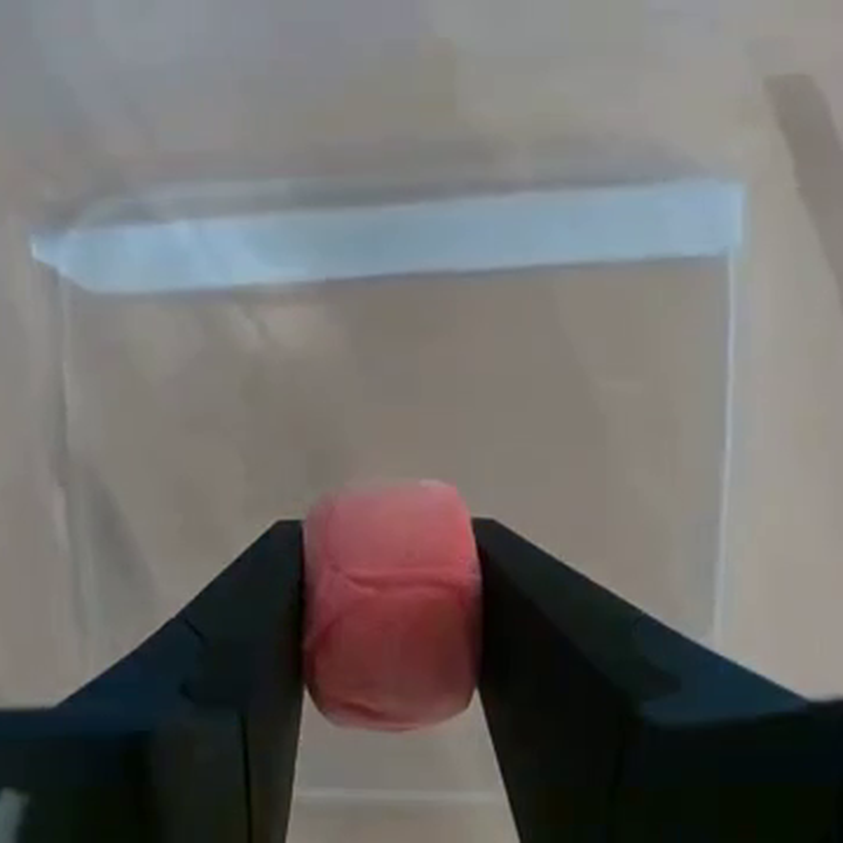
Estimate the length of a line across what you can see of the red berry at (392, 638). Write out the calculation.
Physical size ~ 2.9 cm
Edges: (392, 485), (392, 729)
Size in the image = 729 - 485 = 244 px
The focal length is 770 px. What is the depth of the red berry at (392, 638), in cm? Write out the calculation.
Depth = focal length * physical size / size in the image = 770 * 2.9 / 244 = 9.2 cm
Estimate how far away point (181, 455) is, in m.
0.141
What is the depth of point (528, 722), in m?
0.080
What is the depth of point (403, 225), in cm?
12.9
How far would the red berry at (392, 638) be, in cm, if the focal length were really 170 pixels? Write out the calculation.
Depth = focal length * physical size / size in the image = 170 * 2.9 / 244 = 2.0 cm
